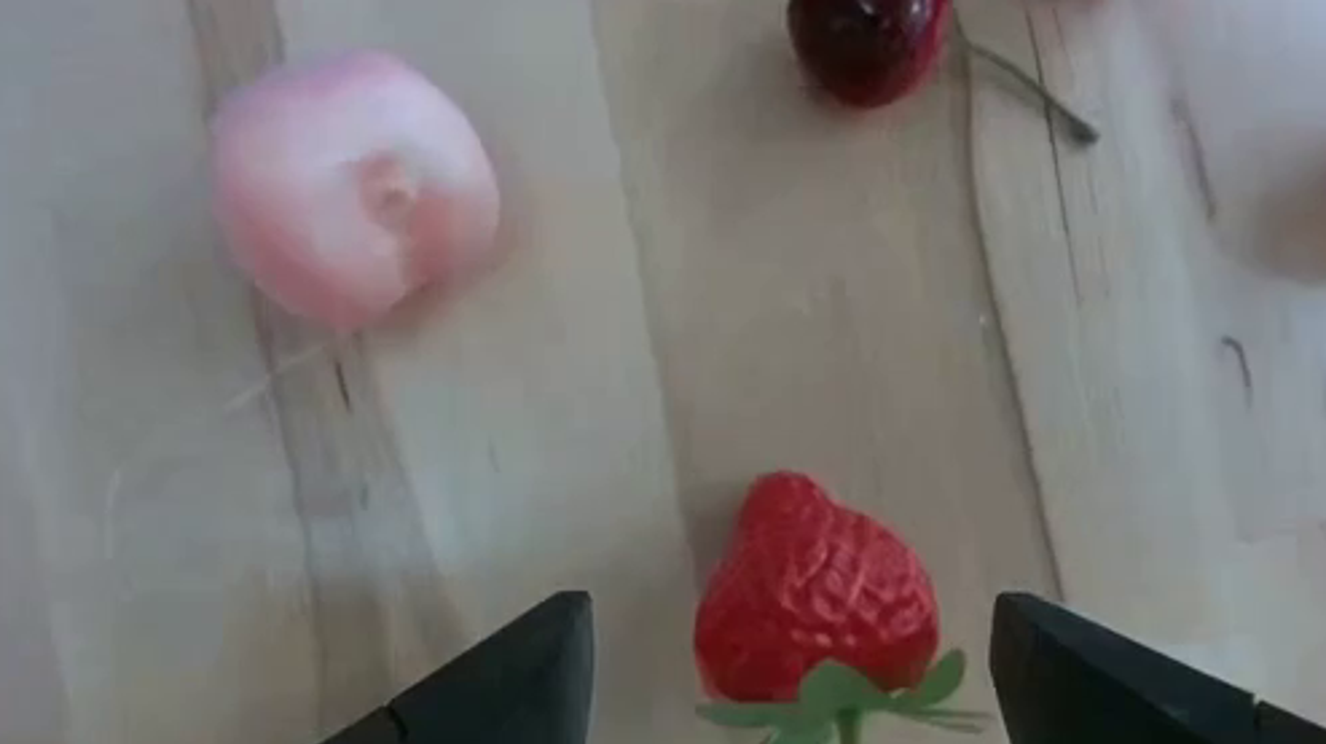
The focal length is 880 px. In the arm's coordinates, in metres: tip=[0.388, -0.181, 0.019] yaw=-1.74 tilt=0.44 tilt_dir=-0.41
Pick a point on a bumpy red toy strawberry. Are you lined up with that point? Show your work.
Bumpy red toy strawberry: at (814, 592)
Going straight down, the gripper lands at: (821, 633)
Error right in the picture ≈ -0.001 m
Error up in the picture ≈ 0.005 m
Picture right, in the arm's axes = (cos(yaw), sin(yaw)) = (cos(-1.74), sin(-1.74)) = (-0.168, -0.986)
Picture up, in the arm's axes = (-sin(yaw), cos(yaw)) = (0.986, -0.168)
Move = error right × picture right + error up × picture up = -0.001 × (-0.168, -0.986) + 0.005 × (0.986, -0.168) = (0.005, 0.000) m
Goal = tip + move = (0.388, -0.181) + (0.005, 0.000) = (0.393, -0.181) m
Length of the move = √(0.005² + 0.000²) = 0.005 m
Lined up (within 0.02 m)? 0.005 < 0.02, so yes
